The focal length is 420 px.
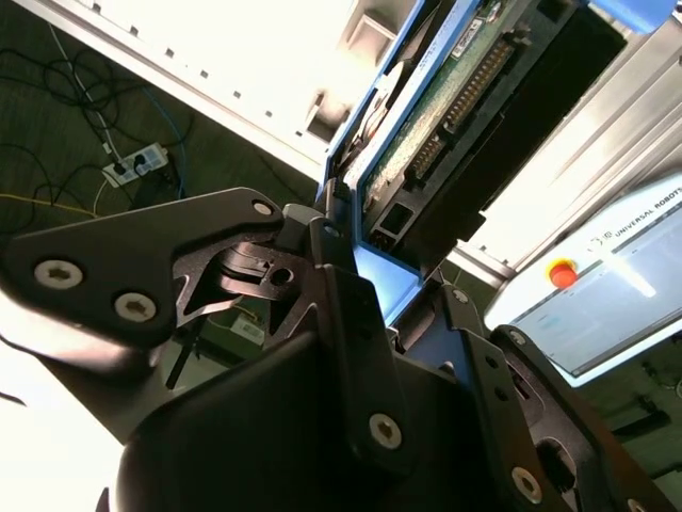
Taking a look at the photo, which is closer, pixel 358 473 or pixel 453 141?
pixel 358 473

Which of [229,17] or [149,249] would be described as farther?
[229,17]

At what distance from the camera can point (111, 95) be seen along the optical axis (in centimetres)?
125.8

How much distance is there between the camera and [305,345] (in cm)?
8.3

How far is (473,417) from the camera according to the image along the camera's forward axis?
83 millimetres

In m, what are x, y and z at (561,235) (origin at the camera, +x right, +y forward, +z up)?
(0.279, 0.527, 0.024)

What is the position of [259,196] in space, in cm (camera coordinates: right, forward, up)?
(-2.2, 11.5, 1.6)

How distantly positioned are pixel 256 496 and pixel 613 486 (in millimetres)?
75

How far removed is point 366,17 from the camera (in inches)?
14.80

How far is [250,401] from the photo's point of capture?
0.067 meters

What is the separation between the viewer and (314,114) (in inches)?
18.11

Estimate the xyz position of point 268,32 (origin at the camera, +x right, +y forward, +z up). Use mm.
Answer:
(-72, 424, 224)

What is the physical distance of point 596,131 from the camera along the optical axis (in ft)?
1.508

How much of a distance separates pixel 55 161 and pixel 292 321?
5.242 feet

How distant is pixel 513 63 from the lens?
0.345ft

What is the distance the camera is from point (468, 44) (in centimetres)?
11.8

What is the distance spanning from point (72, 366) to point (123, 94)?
4.681ft

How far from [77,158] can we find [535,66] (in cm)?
157.1

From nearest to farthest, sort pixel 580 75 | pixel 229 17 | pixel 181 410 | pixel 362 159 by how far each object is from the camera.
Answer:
pixel 181 410
pixel 580 75
pixel 362 159
pixel 229 17

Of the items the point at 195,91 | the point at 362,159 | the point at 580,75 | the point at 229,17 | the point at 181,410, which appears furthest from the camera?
the point at 195,91

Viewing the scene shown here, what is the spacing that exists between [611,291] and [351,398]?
582 millimetres

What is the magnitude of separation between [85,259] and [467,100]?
9.7 cm
